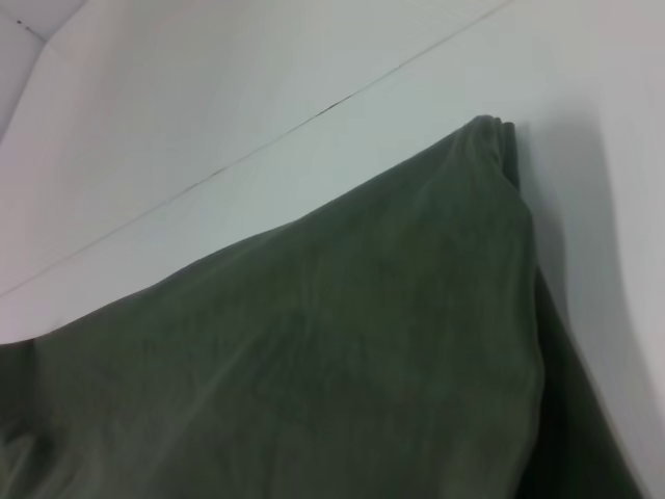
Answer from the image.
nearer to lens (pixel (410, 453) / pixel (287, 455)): pixel (410, 453)
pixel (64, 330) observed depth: 20.4 inches
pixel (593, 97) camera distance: 11.0 inches
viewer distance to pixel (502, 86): 12.6 inches
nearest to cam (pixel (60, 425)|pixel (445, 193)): pixel (445, 193)
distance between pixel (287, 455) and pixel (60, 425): 9.0 inches
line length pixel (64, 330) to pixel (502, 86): 15.5 inches
